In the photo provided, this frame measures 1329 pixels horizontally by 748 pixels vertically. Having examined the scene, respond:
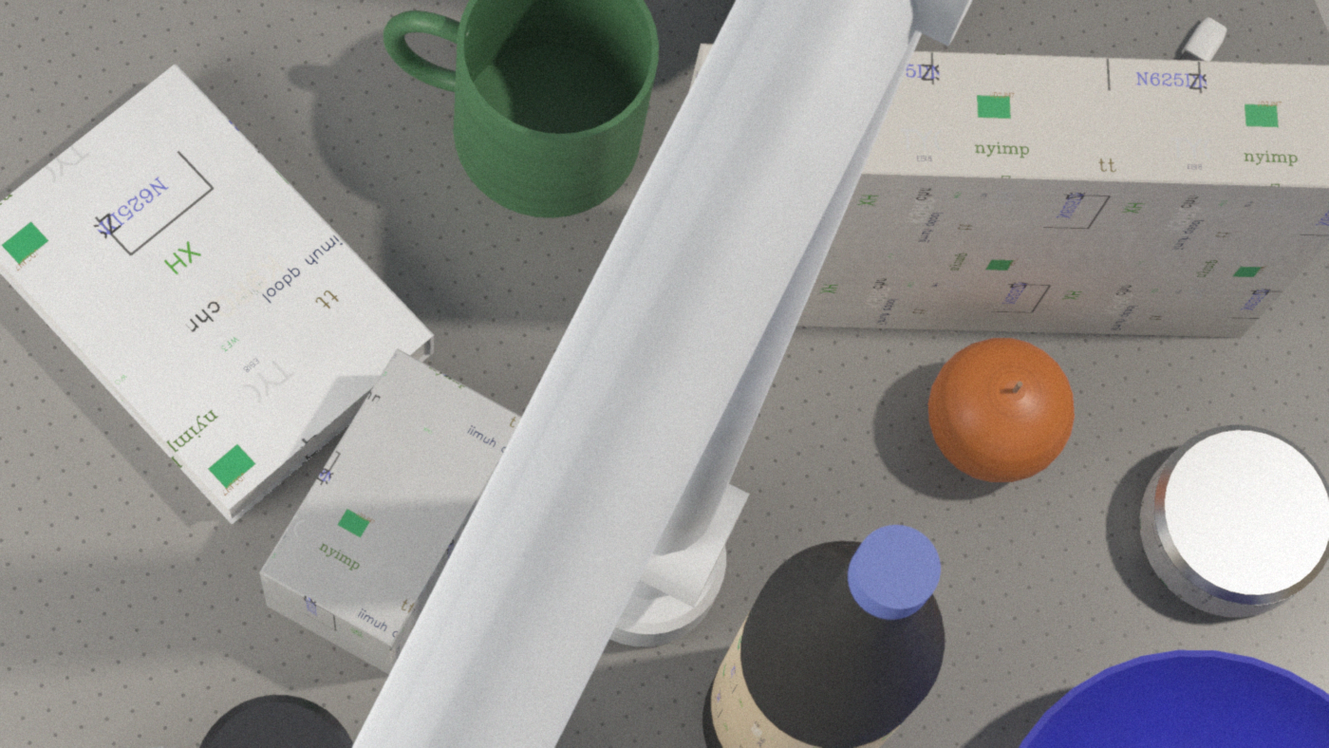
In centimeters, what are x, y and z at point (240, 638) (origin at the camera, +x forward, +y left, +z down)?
(124.1, 19.0, 11.8)

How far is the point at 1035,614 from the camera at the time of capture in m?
1.277

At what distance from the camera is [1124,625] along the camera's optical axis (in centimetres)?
127.9

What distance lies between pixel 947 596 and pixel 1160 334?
0.549 feet

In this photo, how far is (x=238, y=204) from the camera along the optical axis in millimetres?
1274

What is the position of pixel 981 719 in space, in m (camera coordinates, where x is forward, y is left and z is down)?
(1.260, -0.144, 0.157)

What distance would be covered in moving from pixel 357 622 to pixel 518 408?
151mm

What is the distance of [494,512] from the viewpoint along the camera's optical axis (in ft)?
2.086

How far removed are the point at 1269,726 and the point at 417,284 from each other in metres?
0.439

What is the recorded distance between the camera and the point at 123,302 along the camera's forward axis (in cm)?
125.5

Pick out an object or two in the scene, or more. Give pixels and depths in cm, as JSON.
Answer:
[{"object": "book", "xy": [203, 291], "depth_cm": 126.0}, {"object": "plug", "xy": [1204, 41], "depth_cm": 136.3}]

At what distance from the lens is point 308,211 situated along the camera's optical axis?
1.276 m

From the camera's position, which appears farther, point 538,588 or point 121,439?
point 121,439

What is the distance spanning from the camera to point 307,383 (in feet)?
4.105

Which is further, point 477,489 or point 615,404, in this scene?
point 477,489

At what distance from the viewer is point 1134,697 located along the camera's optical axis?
48.76 inches

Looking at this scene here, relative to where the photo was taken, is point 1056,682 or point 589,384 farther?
point 1056,682

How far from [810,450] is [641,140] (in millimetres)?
170
